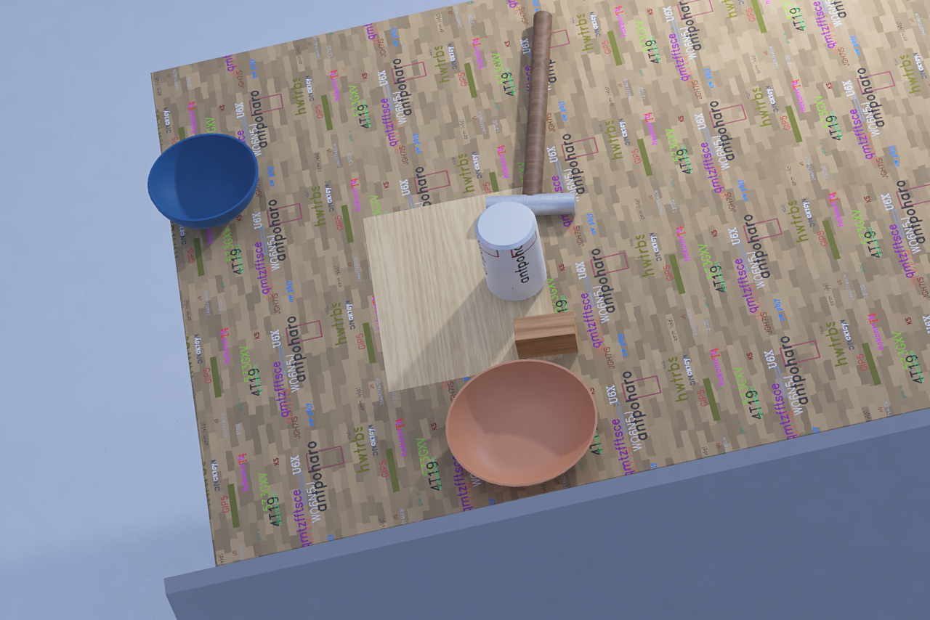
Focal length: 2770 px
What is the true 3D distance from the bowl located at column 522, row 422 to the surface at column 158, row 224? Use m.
around 1.52 m
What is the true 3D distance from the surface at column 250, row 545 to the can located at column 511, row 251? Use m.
around 0.46 m
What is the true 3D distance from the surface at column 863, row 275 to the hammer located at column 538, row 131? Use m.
around 0.46 m
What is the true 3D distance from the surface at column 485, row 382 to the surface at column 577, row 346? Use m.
around 0.13 m
